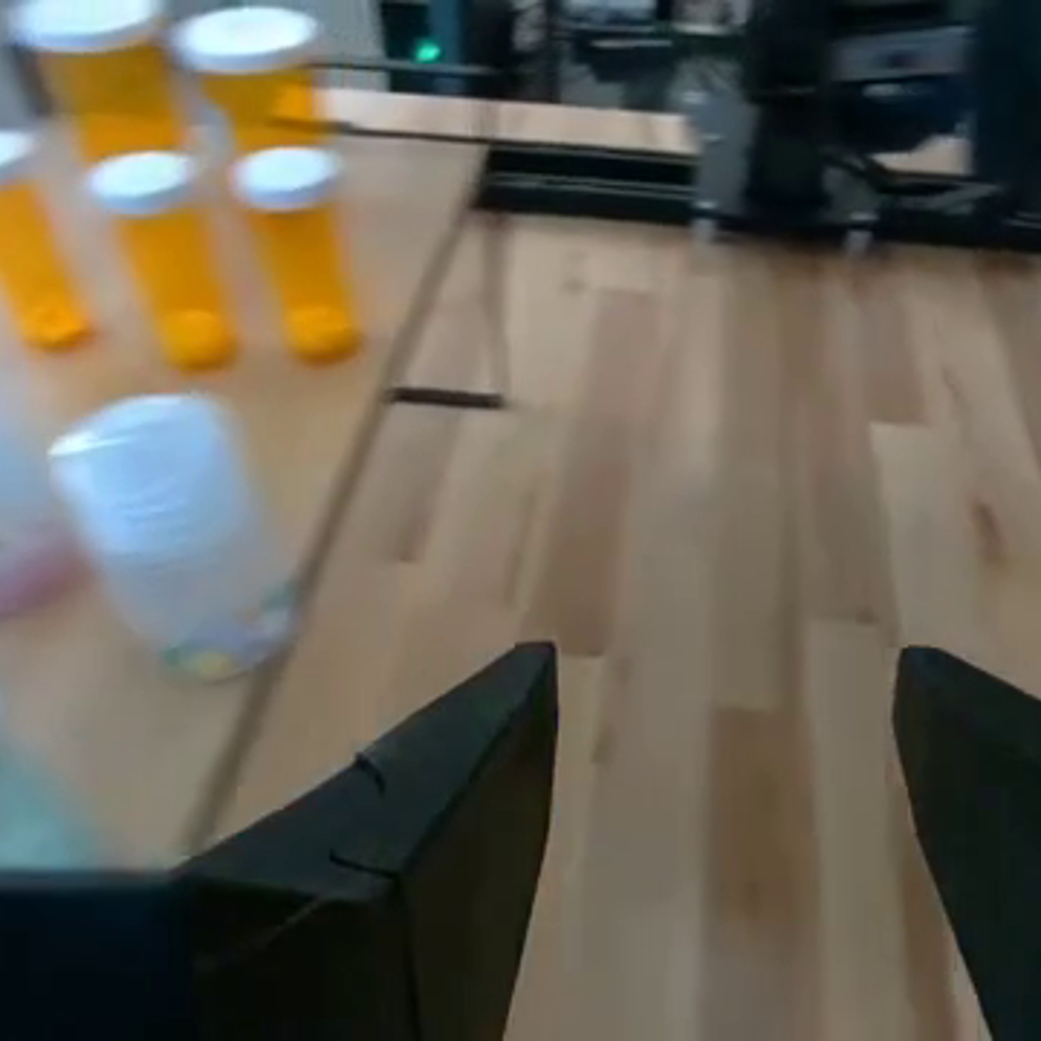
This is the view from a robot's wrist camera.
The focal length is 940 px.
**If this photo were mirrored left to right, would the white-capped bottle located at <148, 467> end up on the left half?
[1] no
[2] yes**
1

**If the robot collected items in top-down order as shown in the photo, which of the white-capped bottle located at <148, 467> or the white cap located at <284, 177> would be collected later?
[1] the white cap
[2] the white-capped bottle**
2

